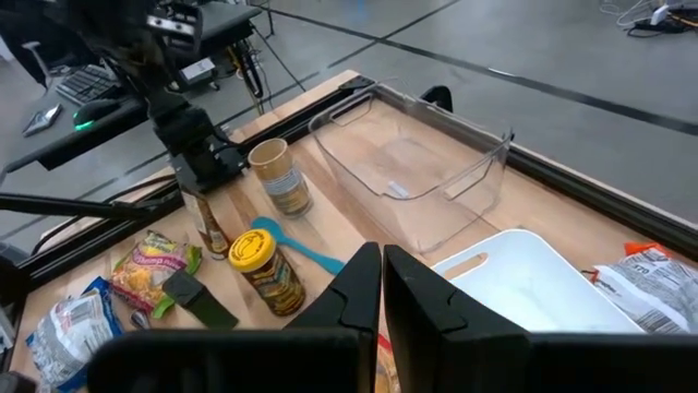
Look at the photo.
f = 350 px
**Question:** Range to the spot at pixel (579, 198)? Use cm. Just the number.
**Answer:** 42.5

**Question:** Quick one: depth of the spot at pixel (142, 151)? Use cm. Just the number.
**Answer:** 297.8

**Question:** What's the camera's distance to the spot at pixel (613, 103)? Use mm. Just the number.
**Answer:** 1965

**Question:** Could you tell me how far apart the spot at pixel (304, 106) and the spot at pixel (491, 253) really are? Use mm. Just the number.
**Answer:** 575

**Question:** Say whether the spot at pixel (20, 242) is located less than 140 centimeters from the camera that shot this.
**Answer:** No.

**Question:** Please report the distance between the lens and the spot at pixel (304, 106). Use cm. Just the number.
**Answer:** 79.6

